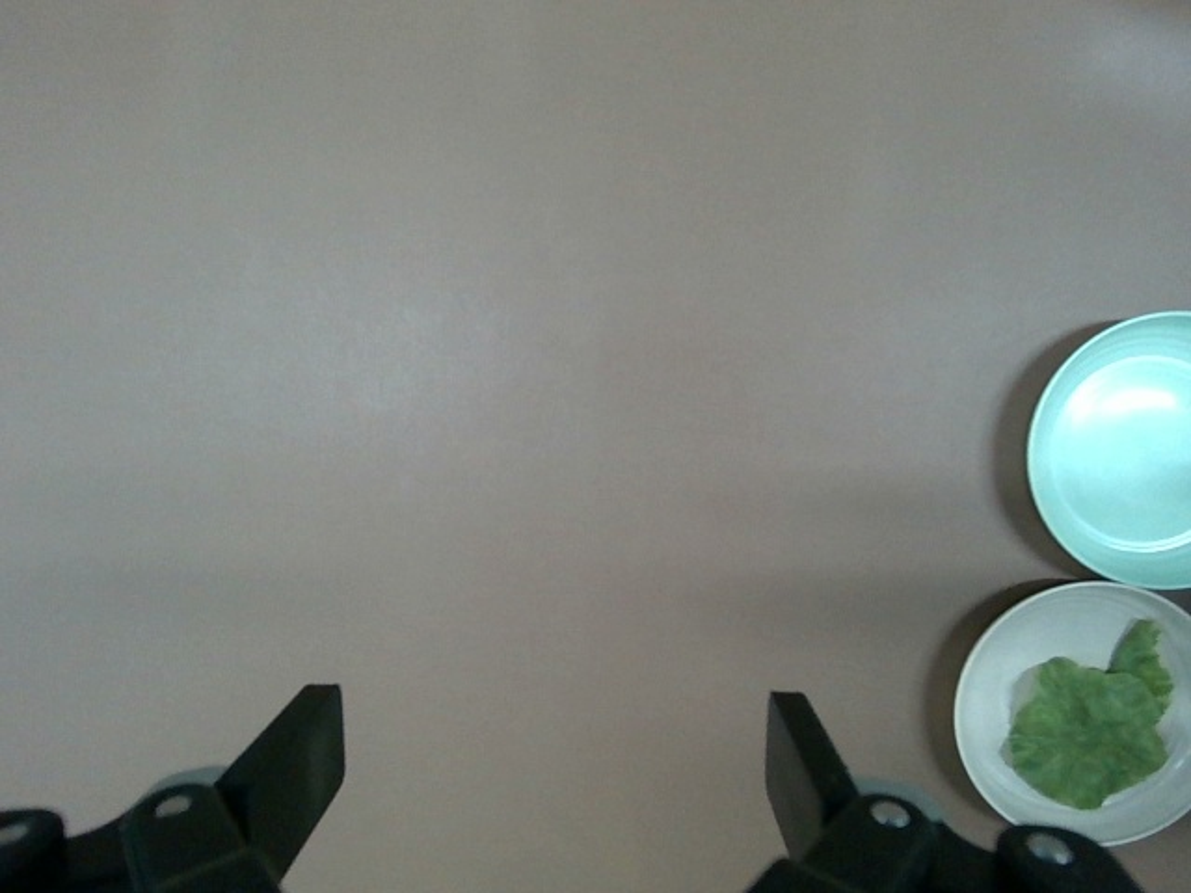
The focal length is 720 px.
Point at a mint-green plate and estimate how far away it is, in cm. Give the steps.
Location: (1110, 432)
Endpoints: (1109, 328), (1109, 577)
Apparent span = 577 - 328 = 249 px
Physical span ≈ 17.8 cm
Distance from the camera = focal length × physical span / apparent span = 720 × 17.8 / 249 = 51.5 cm
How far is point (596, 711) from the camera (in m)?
0.557
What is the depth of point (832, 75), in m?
0.524
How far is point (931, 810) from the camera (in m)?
0.553
